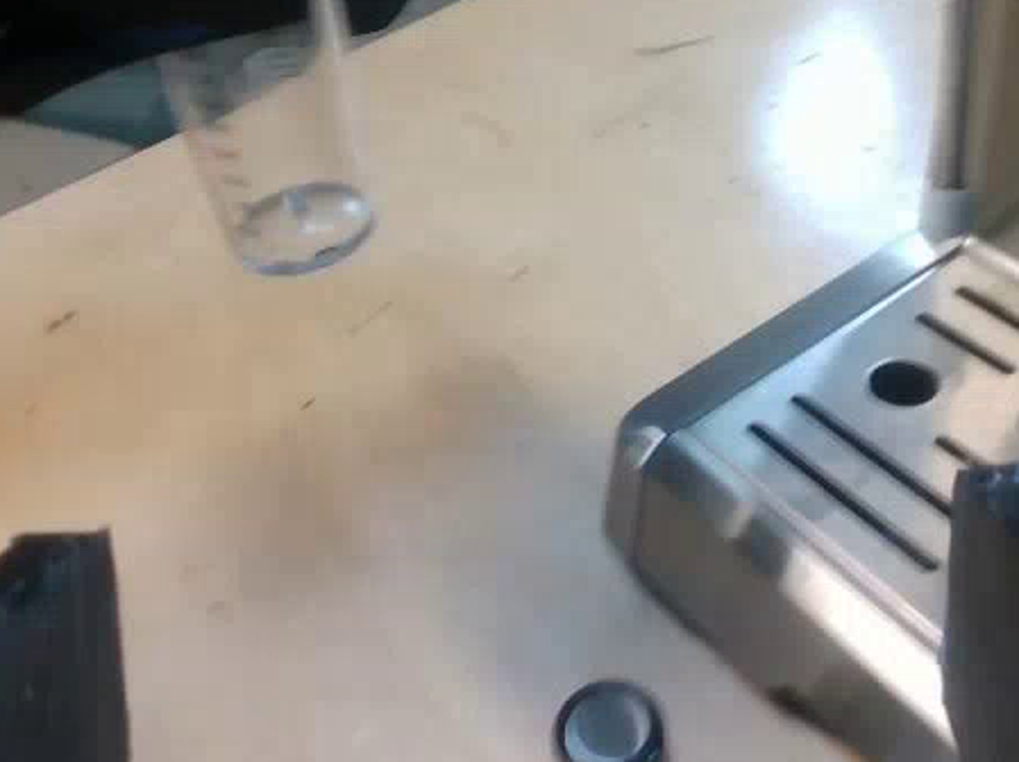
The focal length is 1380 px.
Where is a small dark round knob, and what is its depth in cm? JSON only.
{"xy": [611, 731], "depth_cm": 29.9}
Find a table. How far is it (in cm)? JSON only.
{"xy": [520, 130], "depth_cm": 62.1}
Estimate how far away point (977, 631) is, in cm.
10.4
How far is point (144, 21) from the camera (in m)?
0.298
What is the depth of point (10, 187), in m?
2.177
